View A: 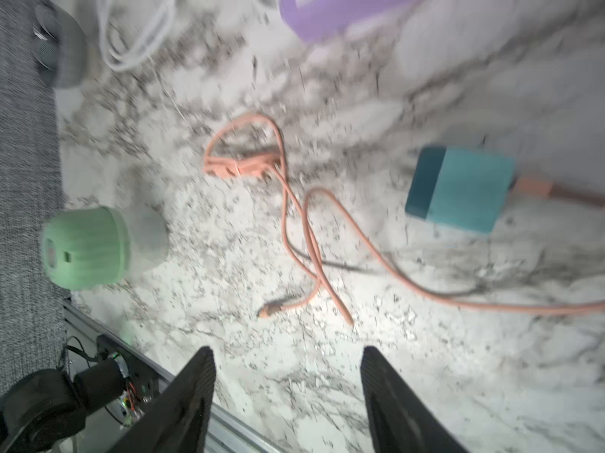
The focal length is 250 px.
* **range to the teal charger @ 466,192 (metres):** 0.149
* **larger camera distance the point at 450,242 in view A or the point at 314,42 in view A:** point at 314,42 in view A
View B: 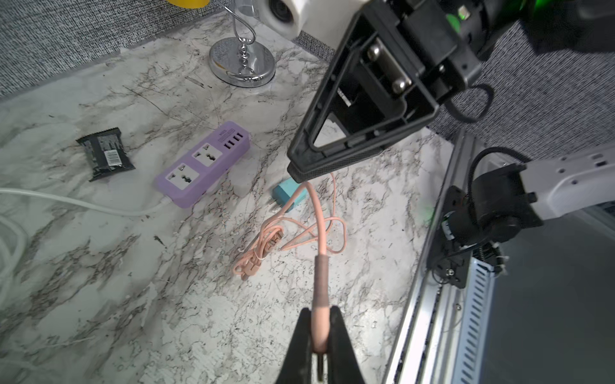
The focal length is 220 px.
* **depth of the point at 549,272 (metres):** 0.431
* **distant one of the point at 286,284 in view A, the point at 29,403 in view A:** point at 29,403 in view A
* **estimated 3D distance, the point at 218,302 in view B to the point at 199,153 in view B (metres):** 0.210
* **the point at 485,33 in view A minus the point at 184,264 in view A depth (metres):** -0.181
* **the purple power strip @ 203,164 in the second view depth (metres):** 0.333
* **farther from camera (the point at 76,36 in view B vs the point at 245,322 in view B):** point at 76,36 in view B
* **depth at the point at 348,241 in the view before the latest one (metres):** 0.216
